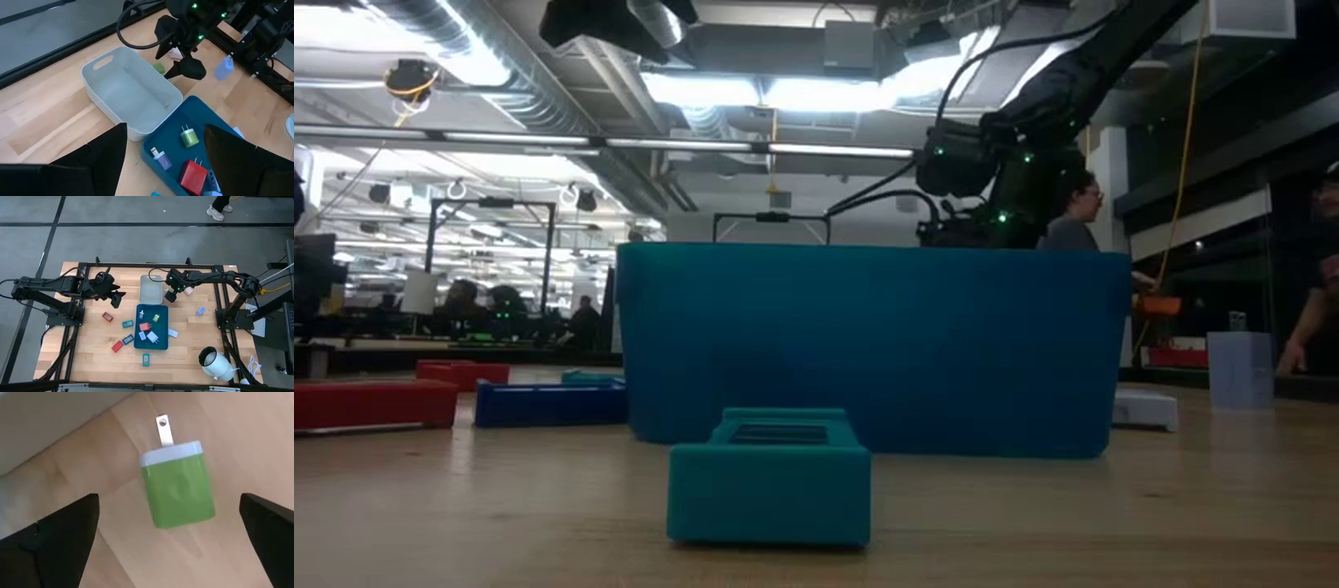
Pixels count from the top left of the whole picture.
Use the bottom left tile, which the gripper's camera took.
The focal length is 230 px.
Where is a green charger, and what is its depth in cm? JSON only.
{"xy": [178, 483], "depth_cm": 11.2}
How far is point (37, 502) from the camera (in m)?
0.142
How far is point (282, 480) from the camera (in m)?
0.137
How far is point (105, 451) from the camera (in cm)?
14.1
